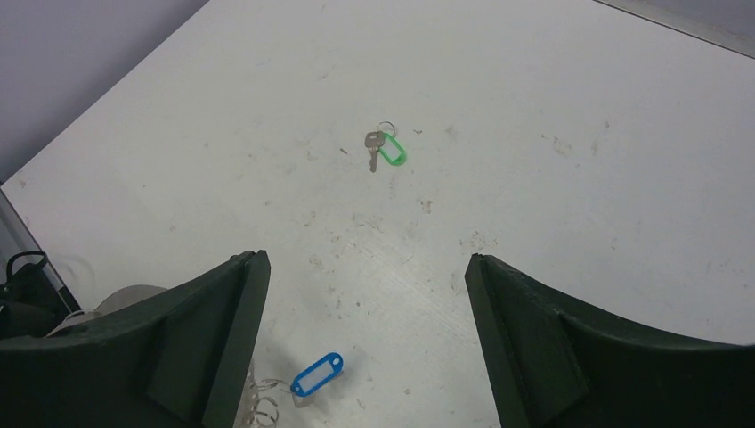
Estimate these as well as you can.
1. What about the blue-tagged key at (323, 370), within 9 centimetres of the jaw tips?
no
2. Robot, is the silver key at (376, 137) under 50 centimetres from your finger tips?
yes
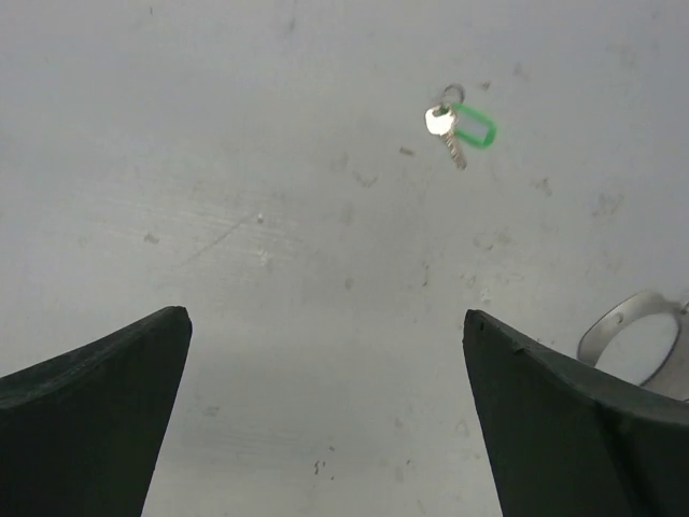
3. What about the silver key, within 17 centimetres of the jaw tips?
no
4. Robot, is the green tag under 14 centimetres from your finger tips?
no
